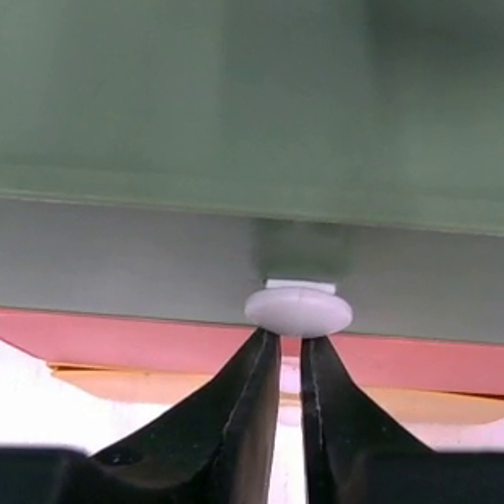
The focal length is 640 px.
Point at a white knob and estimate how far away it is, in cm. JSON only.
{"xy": [291, 309], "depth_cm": 12.8}
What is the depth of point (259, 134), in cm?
10.8
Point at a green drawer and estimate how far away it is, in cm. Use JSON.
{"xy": [155, 57], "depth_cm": 11.2}
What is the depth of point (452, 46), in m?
0.11
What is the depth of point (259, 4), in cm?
11.6
